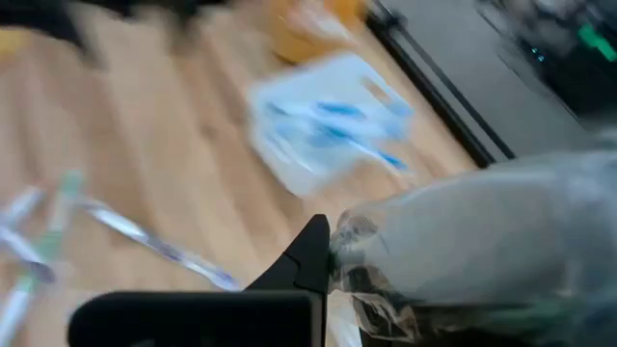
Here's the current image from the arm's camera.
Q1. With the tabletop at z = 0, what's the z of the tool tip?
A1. About 26 cm.

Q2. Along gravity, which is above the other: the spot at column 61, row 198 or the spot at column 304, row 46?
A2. The spot at column 304, row 46.

